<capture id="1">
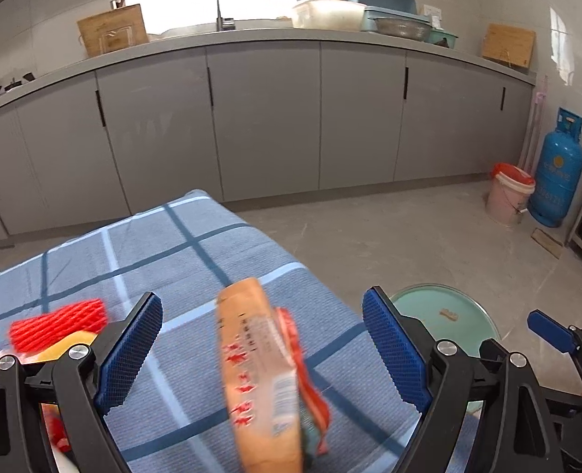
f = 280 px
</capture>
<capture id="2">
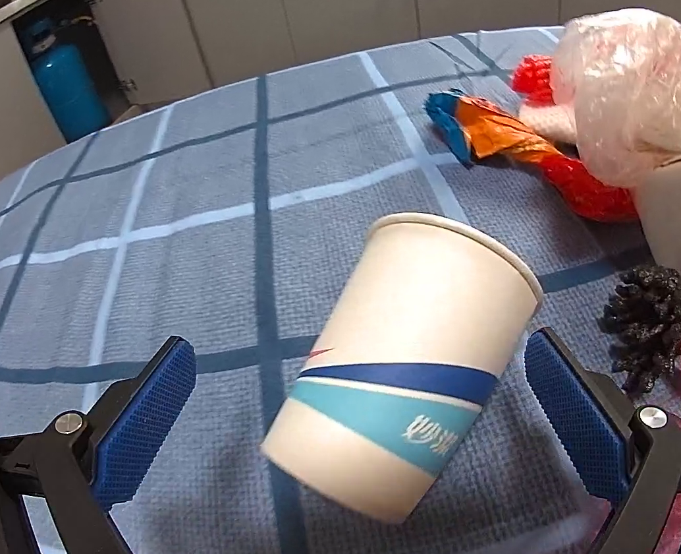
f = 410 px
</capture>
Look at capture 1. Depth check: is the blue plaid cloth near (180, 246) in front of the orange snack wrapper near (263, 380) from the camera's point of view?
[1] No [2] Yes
1
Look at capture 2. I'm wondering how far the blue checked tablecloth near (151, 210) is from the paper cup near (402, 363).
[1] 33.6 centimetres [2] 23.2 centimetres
2
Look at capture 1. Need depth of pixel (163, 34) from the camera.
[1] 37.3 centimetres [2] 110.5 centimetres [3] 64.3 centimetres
2
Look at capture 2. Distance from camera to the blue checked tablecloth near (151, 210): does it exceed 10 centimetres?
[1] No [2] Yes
2
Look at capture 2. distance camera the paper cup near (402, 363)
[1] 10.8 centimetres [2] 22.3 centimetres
1
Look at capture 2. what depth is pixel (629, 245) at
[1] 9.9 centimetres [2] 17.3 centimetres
2
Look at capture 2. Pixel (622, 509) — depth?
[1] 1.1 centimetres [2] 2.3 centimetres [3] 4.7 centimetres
3
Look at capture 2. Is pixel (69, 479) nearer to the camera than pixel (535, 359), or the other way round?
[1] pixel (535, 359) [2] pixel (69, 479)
2
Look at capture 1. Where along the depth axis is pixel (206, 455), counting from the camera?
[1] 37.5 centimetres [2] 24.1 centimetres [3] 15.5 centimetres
3
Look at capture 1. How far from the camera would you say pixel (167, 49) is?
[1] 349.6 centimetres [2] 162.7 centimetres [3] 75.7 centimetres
3
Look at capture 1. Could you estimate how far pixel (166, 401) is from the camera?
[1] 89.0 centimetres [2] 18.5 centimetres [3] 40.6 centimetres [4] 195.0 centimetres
2
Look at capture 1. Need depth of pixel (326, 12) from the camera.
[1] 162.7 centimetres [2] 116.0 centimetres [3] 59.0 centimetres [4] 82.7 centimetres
4
